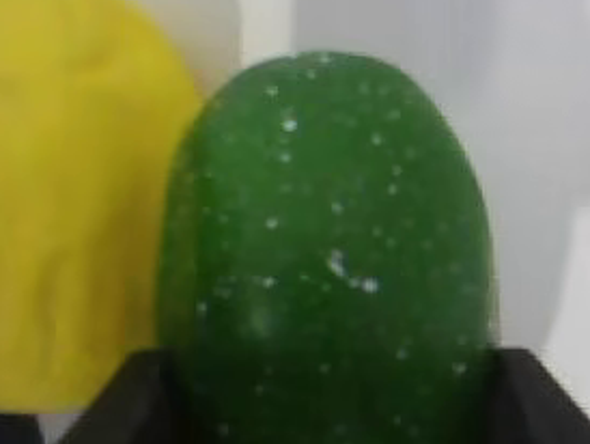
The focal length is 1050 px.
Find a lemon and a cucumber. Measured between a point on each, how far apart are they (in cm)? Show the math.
Lemon: pixel (33, 106), depth: about 12.5 cm
Cucumber: pixel (324, 294), depth: about 10.6 cm
Difference across the image: about 4.0 cm
Depth difference = 12.5 - 10.6 = 1.9 cm
Straight-line distance = sqrt(difference across the image^2 + depth difference^2) = sqrt(4.0^2 + 1.9^2) = 4.4 cm
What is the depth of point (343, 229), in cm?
10.6
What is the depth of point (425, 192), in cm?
10.9
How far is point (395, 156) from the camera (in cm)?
10.8
